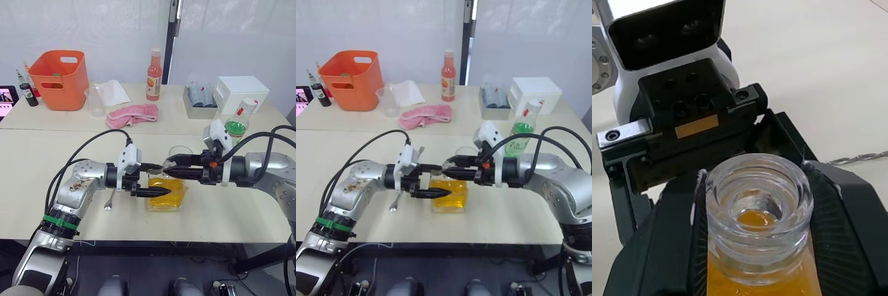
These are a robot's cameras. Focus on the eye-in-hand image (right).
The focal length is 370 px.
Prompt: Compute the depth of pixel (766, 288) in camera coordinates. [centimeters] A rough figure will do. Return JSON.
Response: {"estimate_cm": 10}

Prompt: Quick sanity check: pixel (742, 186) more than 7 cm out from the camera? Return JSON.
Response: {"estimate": true}

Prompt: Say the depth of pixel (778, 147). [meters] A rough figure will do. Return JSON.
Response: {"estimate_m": 0.16}

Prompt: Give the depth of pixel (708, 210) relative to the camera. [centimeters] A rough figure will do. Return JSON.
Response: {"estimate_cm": 9}

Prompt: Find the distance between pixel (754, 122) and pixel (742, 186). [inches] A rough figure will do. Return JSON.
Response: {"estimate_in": 3}

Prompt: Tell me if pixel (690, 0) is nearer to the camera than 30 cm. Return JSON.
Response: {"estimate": true}

